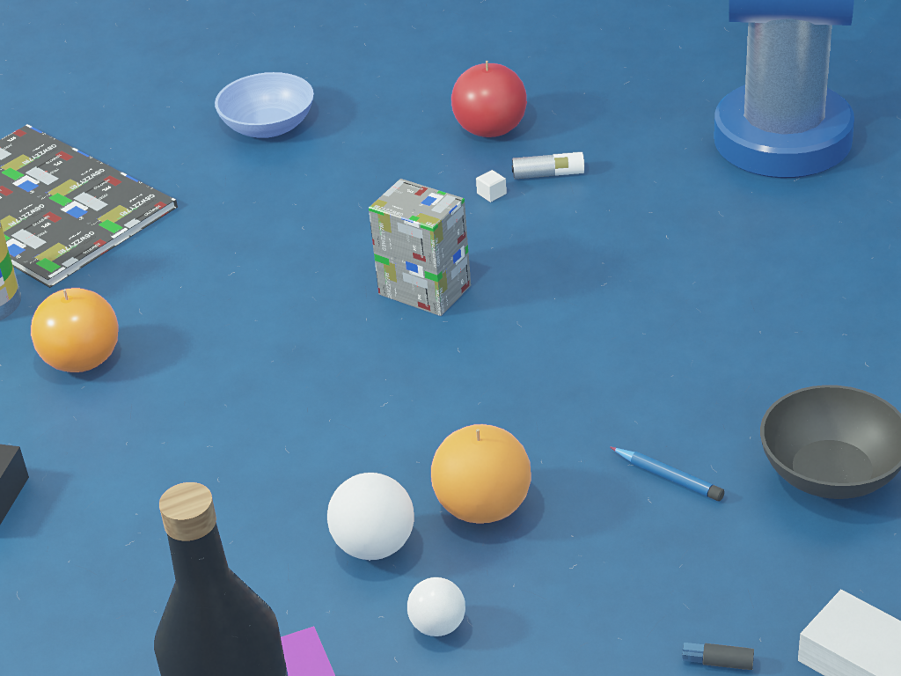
i need the depth for the pen at (672, 473)
(A) 140 centimetres
(B) 262 centimetres
=> A
What is the distance between the camera and the plug at (719, 655)?
(A) 223 centimetres
(B) 125 centimetres
=> B
So how far away from us is the ball at (370, 516) in this picture?
(A) 483 centimetres
(B) 253 centimetres
(C) 69 centimetres
(D) 132 centimetres
=> D
